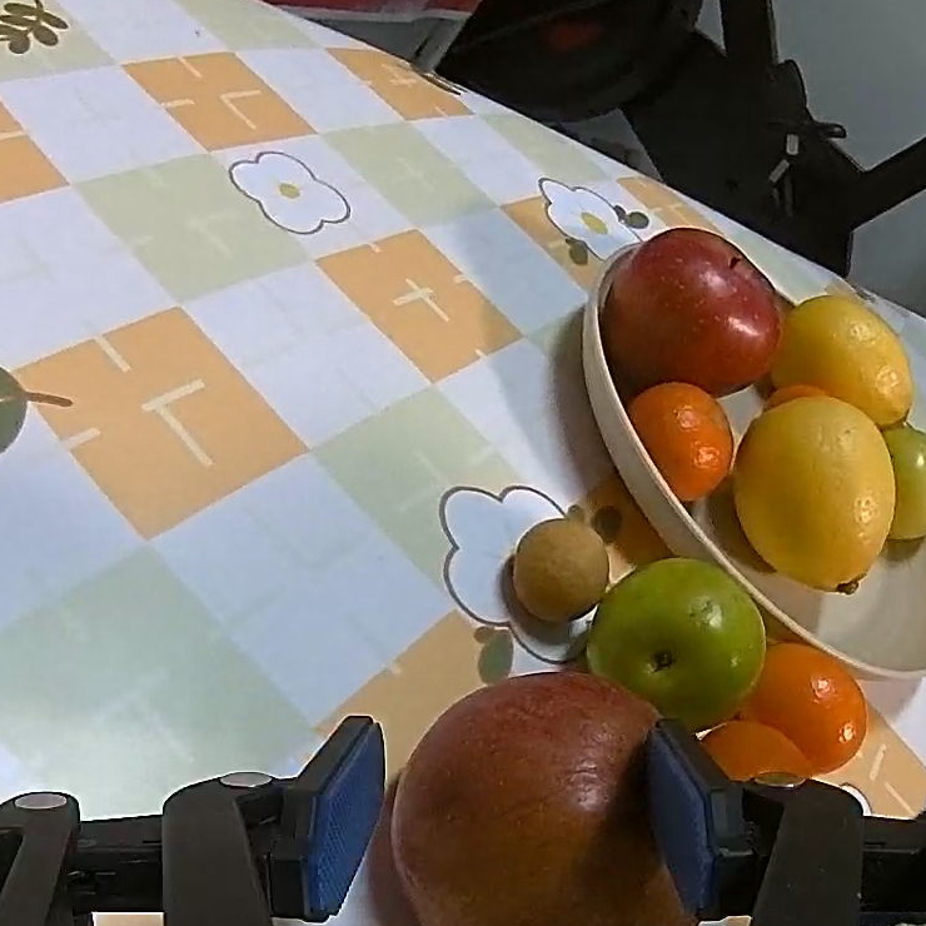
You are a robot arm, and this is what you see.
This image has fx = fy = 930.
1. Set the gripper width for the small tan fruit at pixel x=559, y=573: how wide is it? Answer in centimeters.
Best guess: 2.5 cm.
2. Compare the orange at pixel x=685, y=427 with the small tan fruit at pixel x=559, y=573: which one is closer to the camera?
The small tan fruit sits closer.
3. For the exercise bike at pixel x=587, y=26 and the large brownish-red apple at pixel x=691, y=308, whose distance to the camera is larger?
The more distant is the exercise bike.
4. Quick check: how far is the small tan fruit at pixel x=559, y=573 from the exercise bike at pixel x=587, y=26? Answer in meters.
1.251 m or so.
